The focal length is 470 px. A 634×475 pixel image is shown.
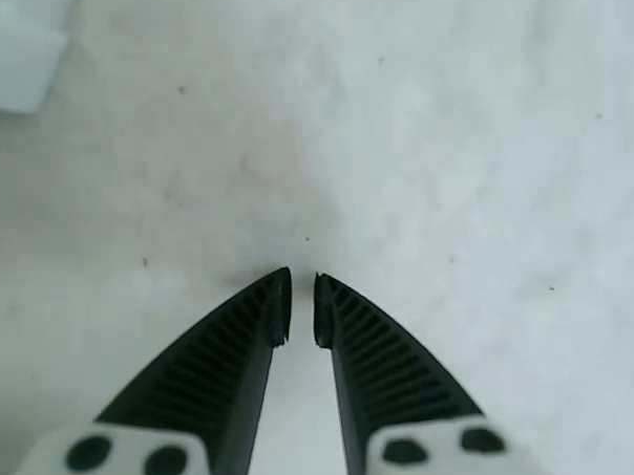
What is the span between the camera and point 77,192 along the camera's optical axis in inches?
4.84

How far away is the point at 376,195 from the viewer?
0.124 meters

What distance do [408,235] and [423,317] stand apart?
0.026m

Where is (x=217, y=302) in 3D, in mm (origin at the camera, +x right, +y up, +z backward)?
(-28, -18, -134)

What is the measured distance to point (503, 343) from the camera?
0.458ft

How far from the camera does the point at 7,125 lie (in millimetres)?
117

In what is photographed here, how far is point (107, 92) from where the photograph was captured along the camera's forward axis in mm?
115

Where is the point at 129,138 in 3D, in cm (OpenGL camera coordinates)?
(-4.6, 2.4, -11.8)

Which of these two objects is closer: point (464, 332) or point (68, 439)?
point (68, 439)

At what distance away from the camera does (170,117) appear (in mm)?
117

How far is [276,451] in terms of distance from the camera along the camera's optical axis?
154 millimetres

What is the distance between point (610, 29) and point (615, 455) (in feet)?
0.432

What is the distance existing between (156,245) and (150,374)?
4.5 centimetres

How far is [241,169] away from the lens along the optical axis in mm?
121

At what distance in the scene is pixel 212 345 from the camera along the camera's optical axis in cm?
10.1

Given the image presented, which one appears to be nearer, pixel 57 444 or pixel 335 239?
pixel 57 444

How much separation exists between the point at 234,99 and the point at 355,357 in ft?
0.220

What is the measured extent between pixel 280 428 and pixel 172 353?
0.218 ft

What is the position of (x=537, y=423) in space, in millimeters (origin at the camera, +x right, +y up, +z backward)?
(70, -58, -148)

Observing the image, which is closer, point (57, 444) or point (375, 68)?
point (57, 444)

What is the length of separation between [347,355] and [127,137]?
0.247ft
